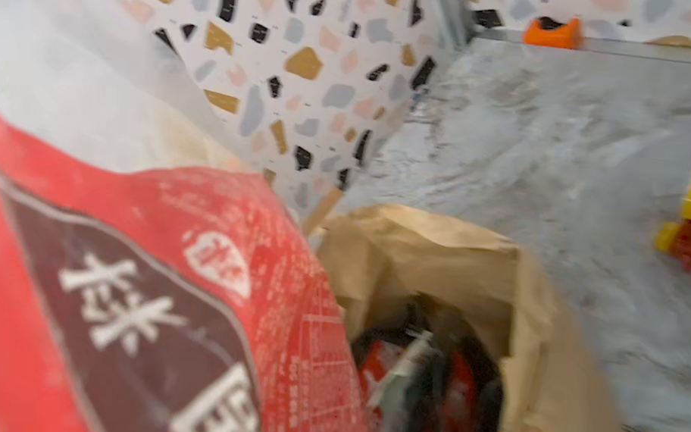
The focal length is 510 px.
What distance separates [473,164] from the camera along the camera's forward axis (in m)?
0.723

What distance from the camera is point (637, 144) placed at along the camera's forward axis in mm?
650

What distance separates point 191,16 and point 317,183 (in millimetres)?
314

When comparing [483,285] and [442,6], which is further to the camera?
[442,6]

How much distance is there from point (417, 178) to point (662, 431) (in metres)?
0.371

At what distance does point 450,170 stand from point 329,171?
18.8 cm

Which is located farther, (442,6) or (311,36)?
(442,6)

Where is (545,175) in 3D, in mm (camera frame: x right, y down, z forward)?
(218, -41, 672)

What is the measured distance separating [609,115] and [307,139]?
0.363m

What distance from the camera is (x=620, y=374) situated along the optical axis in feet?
1.706

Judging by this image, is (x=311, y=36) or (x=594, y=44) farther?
(x=594, y=44)

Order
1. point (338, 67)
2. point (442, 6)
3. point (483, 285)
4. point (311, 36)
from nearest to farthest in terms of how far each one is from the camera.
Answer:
1. point (483, 285)
2. point (311, 36)
3. point (338, 67)
4. point (442, 6)

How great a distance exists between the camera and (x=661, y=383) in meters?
0.506

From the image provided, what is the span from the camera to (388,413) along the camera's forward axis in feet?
1.033

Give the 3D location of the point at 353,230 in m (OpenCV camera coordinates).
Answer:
(0.002, 0.010, 0.368)

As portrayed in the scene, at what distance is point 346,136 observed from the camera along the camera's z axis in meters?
0.826

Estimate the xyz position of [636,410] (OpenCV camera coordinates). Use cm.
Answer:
(23.5, 15.6, 49.9)

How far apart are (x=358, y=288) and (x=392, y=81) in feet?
1.751

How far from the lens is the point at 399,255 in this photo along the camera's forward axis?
376 millimetres

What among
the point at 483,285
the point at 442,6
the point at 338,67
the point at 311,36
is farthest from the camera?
the point at 442,6

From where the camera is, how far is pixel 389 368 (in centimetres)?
34.8

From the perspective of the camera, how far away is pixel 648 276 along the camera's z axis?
1.842 ft

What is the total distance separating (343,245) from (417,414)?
115mm
